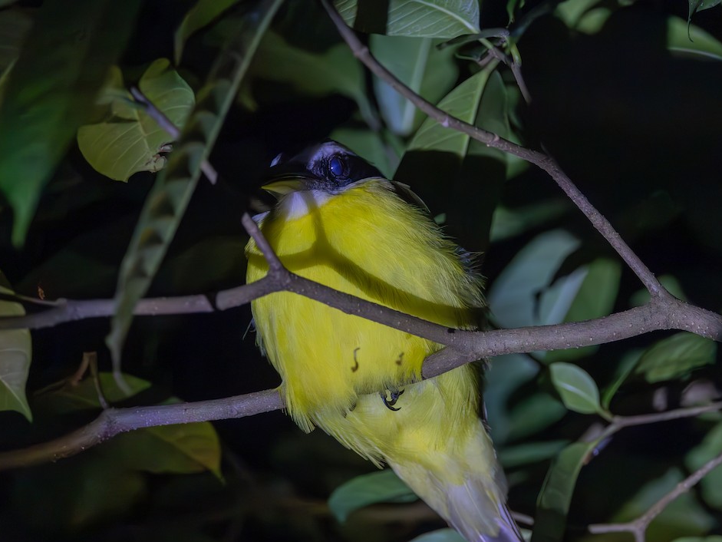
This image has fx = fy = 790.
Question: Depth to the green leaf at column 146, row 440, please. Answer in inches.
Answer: about 10.0 inches

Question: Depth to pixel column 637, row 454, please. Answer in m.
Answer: about 0.269 metres

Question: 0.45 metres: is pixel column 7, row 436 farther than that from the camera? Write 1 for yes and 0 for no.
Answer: 0

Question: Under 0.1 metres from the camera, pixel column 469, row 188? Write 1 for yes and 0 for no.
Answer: 0

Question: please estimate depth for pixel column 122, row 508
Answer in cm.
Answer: about 25.7 centimetres

